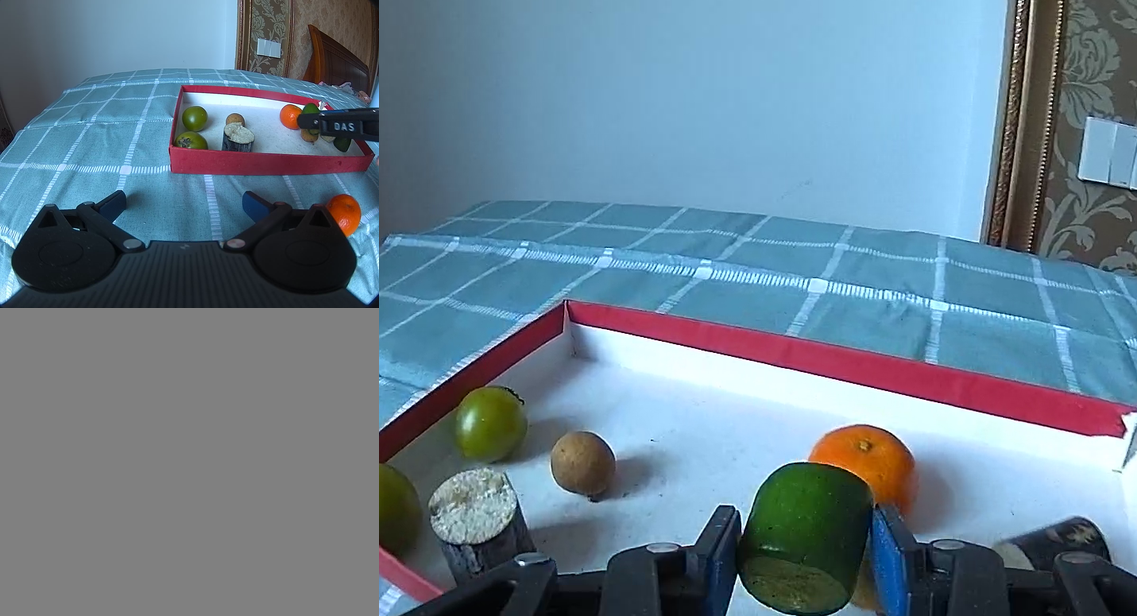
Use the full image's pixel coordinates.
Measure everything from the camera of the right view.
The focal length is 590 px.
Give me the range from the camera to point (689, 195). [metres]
About 0.835 m.
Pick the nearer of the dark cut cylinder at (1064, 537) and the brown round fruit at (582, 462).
The dark cut cylinder is in front.
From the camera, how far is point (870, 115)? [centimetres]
Roughly 77.3 cm.
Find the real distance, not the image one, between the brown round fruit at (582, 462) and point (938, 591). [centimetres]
Estimated: 16.8 cm.
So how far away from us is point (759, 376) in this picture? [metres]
Point (759, 376) sits about 0.294 m away.
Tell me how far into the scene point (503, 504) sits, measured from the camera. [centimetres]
Estimated at 18.2 cm.
